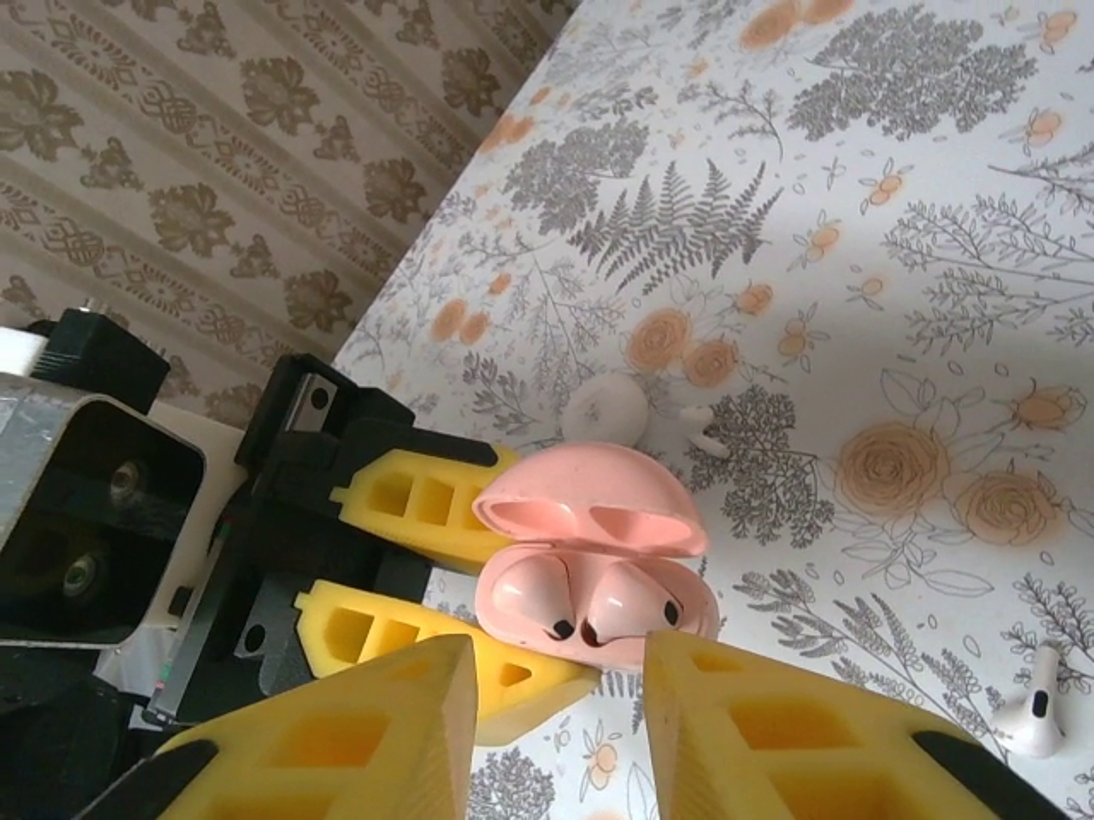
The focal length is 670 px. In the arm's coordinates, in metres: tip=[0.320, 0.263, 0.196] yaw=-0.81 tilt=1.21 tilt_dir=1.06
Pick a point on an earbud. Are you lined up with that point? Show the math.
Earbud: at (534, 588)
Spot straight below the gripper: (921, 798)
Gap right in the picture ≈ -0.019 m
Gap up in the picture ≈ 0.022 m
Picture right, in the arm's axes = (cos(yaw), sin(yaw)) = (cos(-0.81), sin(-0.81)) = (0.689, -0.724)
Picture up, in the arm's axes = (-sin(yaw), cos(yaw)) = (0.724, 0.689)
Move = gap right · picture right + gap up · picture up = -0.019 · (0.689, -0.724) + 0.022 · (0.724, 0.689) = (0.003, 0.029) m
Goal = tip + move = (0.320, 0.263) + (0.003, 0.029) = (0.323, 0.292) m
Distance to move = √(0.003² + 0.029²) = 0.029 m
Lined up (within 0.02 m)? 0.029 ≥ 0.02, so no
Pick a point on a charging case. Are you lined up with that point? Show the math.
Charging case: at (599, 504)
Spot straight below the gripper: (921, 798)
Gap right in the picture ≈ 0.001 m
Gap up in the picture ≈ 0.031 m
Picture right, in the arm's axes = (cos(yaw), sin(yaw)) = (cos(-0.81), sin(-0.81)) = (0.689, -0.724)
Picture up, in the arm's axes = (-sin(yaw), cos(yaw)) = (0.724, 0.689)
Move = gap right · picture right + gap up · picture up = 0.001 · (0.689, -0.724) + 0.031 · (0.724, 0.689) = (0.023, 0.021) m
Goal = tip + move = (0.320, 0.263) + (0.023, 0.021) = (0.343, 0.284) m
Distance to move = √(0.023² + 0.021²) = 0.031 m
Lined up (within 0.02 m)? 0.031 ≥ 0.02, so no
